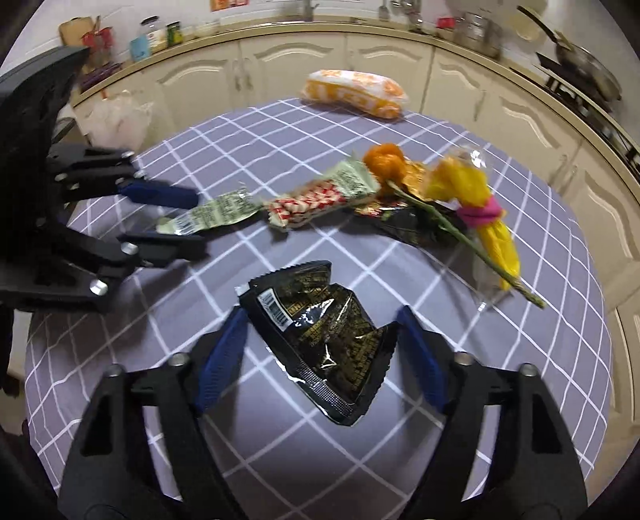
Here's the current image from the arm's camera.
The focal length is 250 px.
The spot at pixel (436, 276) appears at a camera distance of 13.4 cm.
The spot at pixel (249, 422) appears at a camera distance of 8.8 cm.
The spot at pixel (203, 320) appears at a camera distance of 11.8 cm.
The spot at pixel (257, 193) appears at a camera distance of 17.5 cm.
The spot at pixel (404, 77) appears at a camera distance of 90.8 cm.
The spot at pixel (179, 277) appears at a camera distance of 13.3 cm.
